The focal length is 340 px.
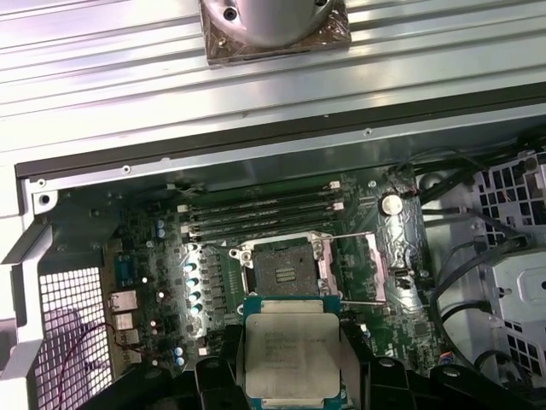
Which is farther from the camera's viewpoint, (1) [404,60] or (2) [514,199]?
(1) [404,60]

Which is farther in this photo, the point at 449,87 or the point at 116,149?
the point at 449,87

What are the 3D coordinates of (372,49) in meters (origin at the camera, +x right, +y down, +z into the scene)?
(0.112, -0.176, 0.372)

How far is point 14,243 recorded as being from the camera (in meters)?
0.193

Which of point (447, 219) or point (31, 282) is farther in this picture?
point (447, 219)

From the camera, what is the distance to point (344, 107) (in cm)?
36.9

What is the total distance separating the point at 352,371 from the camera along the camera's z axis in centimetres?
12.7

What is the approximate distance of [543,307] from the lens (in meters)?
0.245

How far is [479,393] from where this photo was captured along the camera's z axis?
96 mm

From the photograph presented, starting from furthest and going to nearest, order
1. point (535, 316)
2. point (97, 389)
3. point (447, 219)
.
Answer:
1. point (447, 219)
2. point (97, 389)
3. point (535, 316)

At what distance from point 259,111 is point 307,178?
3.88 inches

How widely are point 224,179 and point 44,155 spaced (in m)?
0.214

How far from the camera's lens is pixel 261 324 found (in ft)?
0.504

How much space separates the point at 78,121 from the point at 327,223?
0.294 metres

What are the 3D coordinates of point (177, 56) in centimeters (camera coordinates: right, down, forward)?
(-10.5, -17.0, 37.8)

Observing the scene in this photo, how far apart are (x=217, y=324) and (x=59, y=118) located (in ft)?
0.929

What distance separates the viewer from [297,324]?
0.505 ft

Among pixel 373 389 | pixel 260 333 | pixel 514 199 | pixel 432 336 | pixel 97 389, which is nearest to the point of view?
pixel 373 389

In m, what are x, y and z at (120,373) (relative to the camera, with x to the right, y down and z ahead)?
(-0.135, 0.148, 0.302)

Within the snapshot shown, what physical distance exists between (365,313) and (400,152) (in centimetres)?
15.6

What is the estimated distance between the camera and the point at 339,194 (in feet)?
1.061

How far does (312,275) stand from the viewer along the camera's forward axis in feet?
1.072

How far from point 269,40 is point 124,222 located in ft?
0.788
